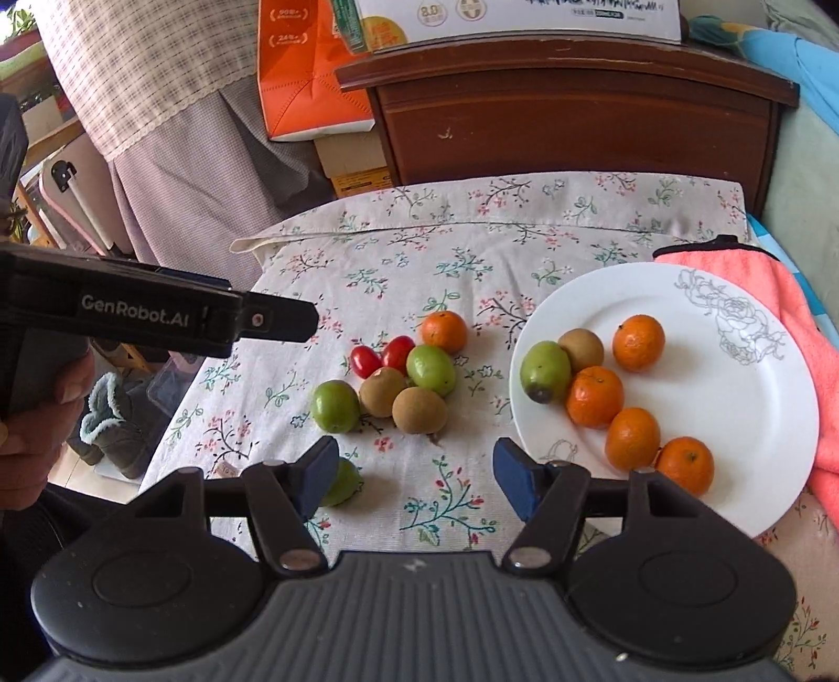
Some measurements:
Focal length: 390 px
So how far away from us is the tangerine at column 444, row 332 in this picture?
approx. 245 mm
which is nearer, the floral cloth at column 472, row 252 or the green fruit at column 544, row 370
the green fruit
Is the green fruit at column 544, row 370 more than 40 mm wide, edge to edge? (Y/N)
N
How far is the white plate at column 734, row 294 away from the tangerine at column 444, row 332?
approx. 215 mm
